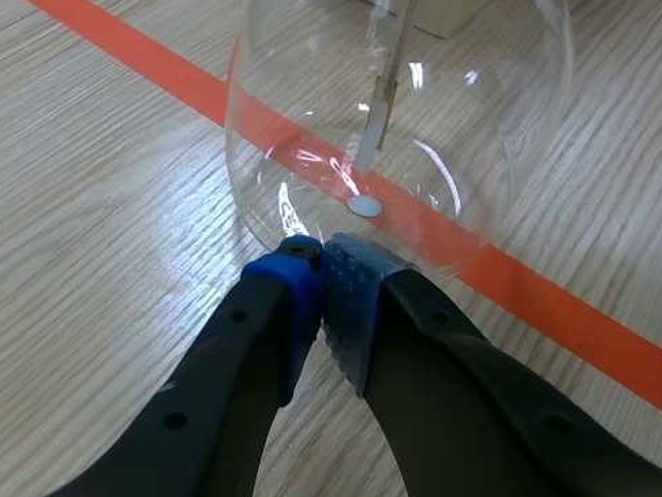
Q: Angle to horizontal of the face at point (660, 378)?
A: 1 degree
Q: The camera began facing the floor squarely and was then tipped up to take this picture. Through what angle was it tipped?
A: 33 degrees
